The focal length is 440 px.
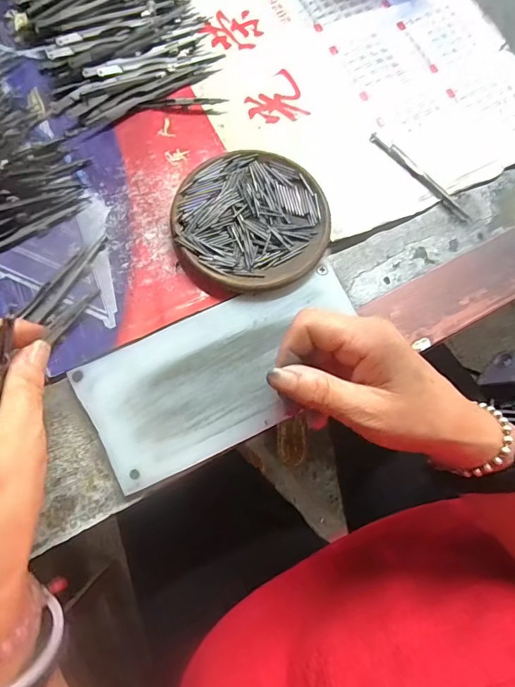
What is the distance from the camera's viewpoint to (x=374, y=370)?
0.237 meters

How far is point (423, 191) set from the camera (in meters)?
0.352

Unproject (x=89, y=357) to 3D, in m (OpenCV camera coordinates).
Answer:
(-0.116, 0.010, 0.304)

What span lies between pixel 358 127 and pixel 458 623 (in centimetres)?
38.9

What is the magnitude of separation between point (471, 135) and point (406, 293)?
0.160 m

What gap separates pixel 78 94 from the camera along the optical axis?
0.346 meters

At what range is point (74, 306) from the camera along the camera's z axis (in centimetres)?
30.9

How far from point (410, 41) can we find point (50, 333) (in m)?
0.394

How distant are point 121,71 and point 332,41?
18.6 centimetres

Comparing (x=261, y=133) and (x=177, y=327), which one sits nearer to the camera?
(x=177, y=327)

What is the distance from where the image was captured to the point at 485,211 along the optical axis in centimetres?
35.3

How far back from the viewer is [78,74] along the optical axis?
0.349 metres

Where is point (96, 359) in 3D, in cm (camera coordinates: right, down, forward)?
(-11.1, 1.1, 30.3)

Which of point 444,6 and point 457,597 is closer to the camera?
point 457,597

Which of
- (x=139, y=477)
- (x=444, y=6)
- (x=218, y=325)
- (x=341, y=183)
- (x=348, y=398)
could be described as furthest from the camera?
(x=444, y=6)

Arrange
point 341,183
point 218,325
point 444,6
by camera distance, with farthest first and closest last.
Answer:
point 444,6 → point 341,183 → point 218,325

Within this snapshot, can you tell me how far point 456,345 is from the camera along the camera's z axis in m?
1.054

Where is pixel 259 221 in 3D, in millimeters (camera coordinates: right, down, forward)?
(2, -92, 331)

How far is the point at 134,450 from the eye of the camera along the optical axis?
28.6cm

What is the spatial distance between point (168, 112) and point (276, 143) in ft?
0.304

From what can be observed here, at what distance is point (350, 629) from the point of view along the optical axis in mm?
341

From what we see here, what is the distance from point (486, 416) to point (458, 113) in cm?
26.9

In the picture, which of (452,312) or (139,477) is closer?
(139,477)
